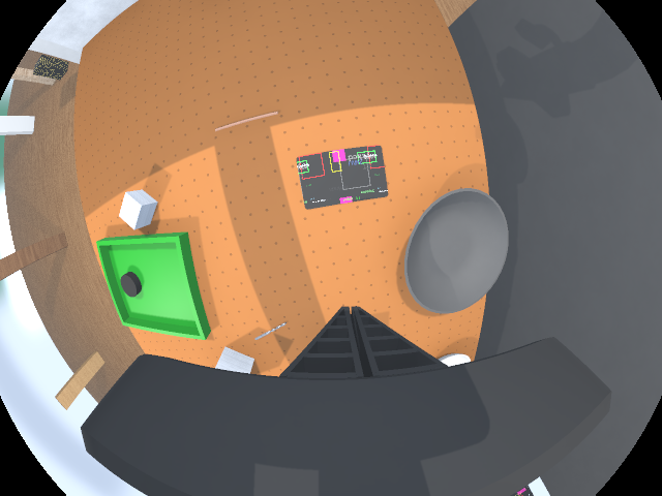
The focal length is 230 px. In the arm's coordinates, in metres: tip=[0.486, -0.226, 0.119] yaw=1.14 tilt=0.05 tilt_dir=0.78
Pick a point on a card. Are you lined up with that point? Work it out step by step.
Card: pixel (342, 176)
Where the gripper would land: (332, 241)
Offset right in the image ≈ 0.010 m
Offset up in the image ≈ 0.066 m
Image right, in the arm's axes = (cos(yaw), sin(yaw)) = (cos(1.14), sin(1.14)) = (0.418, 0.909)
Image up, in the arm's axes = (-sin(yaw), cos(yaw)) = (-0.909, 0.418)
Move = offset right * image right + offset up * image up = 0.010 * (0.418, 0.909) + 0.066 * (-0.909, 0.418) = (-0.056, 0.037) m
Goal = tip + move = (0.486, -0.226) + (-0.056, 0.037) = (0.430, -0.189) m
Length of the move = sqrt((-0.056)^2 + 0.037^2) = 0.067 m
Lined up (within 0.02 m)? 0.067 >= 0.02, so no
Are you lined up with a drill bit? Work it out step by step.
Drill bit: pixel (269, 332)
Where the gripper would land: (332, 241)
Offset right in the image ≈ -0.078 m
Offset up in the image ≈ -0.116 m
Image right, in the arm's axes = (cos(yaw), sin(yaw)) = (cos(1.14), sin(1.14)) = (0.418, 0.909)
Image up, in the arm's axes = (-sin(yaw), cos(yaw)) = (-0.909, 0.418)
Move = offset right * image right + offset up * image up = -0.078 * (0.418, 0.909) + (-0.116) * (-0.909, 0.418) = (0.073, -0.119) m
Goal = tip + move = (0.486, -0.226) + (0.073, -0.119) = (0.559, -0.345) m
Length of the move = sqrt(0.073^2 + (-0.119)^2) = 0.140 m
Lined up (within 0.02 m)? 0.140 >= 0.02, so no
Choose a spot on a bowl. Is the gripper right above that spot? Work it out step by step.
Bowl: pixel (456, 251)
Where the gripper would land: (332, 241)
Offset right in the image ≈ 0.150 m
Offset up in the image ≈ -0.013 m
Image right, in the arm's axes = (cos(yaw), sin(yaw)) = (cos(1.14), sin(1.14)) = (0.418, 0.909)
Image up, in the arm's axes = (-sin(yaw), cos(yaw)) = (-0.909, 0.418)
Move = offset right * image right + offset up * image up = 0.150 * (0.418, 0.909) + (-0.013) * (-0.909, 0.418) = (0.075, 0.131) m
Goal = tip + move = (0.486, -0.226) + (0.075, 0.131) = (0.561, -0.095) m
Length of the move = sqrt(0.075^2 + 0.131^2) = 0.151 m
Lined up (within 0.02 m)? 0.151 >= 0.02, so no
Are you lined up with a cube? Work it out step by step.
Cube: pixel (138, 209)
Where the gripper would land: (332, 241)
Offset right in the image ≈ -0.210 m
Offset up in the image ≈ 0.049 m
Image right, in the arm's axes = (cos(yaw), sin(yaw)) = (cos(1.14), sin(1.14)) = (0.418, 0.909)
Image up, in the arm's axes = (-sin(yaw), cos(yaw)) = (-0.909, 0.418)
Move = offset right * image right + offset up * image up = -0.210 * (0.418, 0.909) + 0.049 * (-0.909, 0.418) = (-0.132, -0.170) m
Goal = tip + move = (0.486, -0.226) + (-0.132, -0.170) = (0.354, -0.396) m
Length of the move = sqrt((-0.132)^2 + (-0.170)^2) = 0.215 m
Lined up (within 0.02 m)? 0.215 >= 0.02, so no
